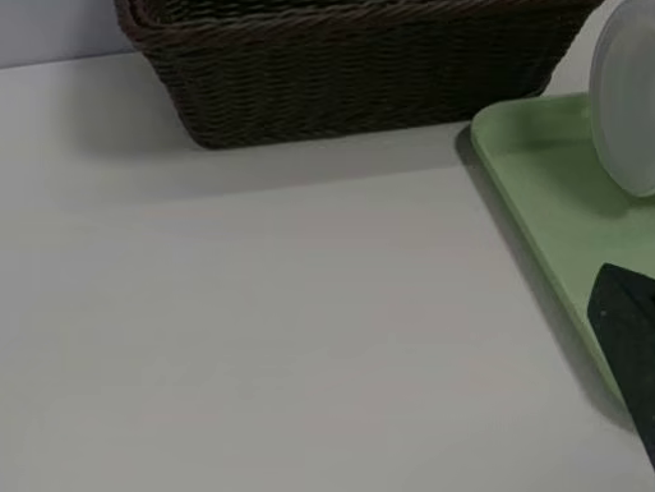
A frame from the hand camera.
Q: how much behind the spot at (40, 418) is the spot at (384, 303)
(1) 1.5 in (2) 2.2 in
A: 2
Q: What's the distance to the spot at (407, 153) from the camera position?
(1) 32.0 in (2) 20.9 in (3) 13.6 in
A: 2
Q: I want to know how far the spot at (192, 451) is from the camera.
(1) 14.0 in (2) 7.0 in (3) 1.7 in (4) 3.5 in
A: 1
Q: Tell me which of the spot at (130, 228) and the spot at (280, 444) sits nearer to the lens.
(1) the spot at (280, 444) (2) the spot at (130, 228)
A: 1
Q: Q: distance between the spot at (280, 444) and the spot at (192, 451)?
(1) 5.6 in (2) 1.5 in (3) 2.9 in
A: 2
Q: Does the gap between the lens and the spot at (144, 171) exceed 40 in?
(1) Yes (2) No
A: 2
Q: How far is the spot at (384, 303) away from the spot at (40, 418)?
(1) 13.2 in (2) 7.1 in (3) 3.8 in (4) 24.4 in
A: 2
